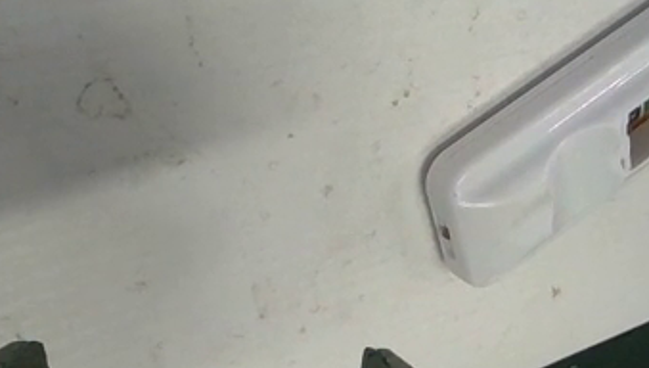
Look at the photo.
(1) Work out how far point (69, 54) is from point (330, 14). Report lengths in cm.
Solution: 6.4 centimeters
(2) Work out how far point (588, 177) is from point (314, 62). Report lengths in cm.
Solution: 9.5 centimeters
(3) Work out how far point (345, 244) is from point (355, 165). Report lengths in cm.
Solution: 2.4 centimeters
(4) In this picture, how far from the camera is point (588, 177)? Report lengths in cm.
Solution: 25.2 centimeters
